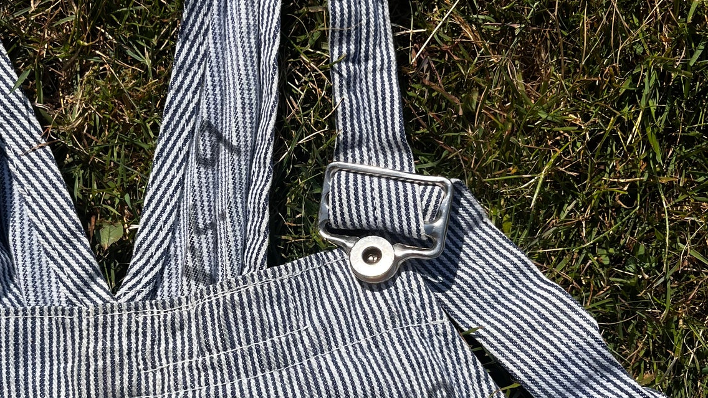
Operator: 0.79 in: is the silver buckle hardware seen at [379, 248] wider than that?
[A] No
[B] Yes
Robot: [B] Yes
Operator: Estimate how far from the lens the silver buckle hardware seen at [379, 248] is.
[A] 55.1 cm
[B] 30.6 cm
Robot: [A] 55.1 cm
